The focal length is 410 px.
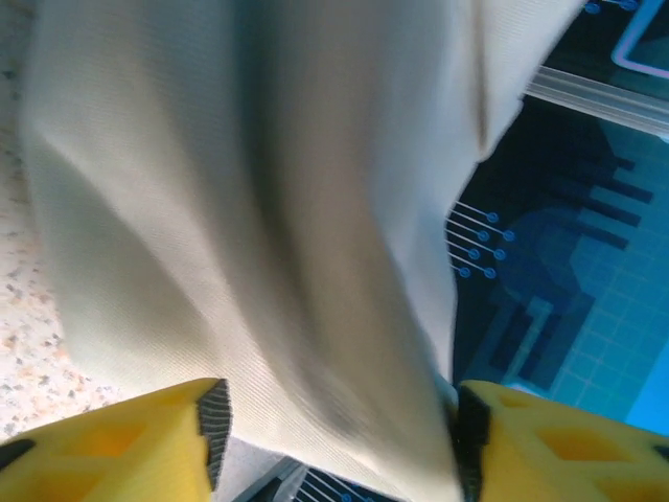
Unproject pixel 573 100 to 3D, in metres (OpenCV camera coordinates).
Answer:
(0.411, -0.257, 0.693)

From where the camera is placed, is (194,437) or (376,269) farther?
(376,269)

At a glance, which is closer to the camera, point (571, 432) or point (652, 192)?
point (571, 432)

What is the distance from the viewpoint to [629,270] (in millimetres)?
656

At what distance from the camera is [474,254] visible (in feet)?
2.407

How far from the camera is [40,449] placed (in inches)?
2.42

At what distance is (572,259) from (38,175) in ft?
2.470

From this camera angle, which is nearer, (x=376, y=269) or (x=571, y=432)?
(x=571, y=432)

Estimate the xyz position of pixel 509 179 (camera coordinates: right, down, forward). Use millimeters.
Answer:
(316, -128, 731)

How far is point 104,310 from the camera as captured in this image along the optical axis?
122 millimetres

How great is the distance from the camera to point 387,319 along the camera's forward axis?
0.091 meters

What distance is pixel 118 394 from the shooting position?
0.179 meters

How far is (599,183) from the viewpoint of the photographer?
685 millimetres

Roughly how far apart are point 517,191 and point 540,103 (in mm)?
167

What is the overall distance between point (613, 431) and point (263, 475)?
19.68 inches

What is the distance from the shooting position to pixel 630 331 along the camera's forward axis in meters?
0.645

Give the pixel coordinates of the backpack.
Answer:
(262, 209)

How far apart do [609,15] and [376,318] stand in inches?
26.36
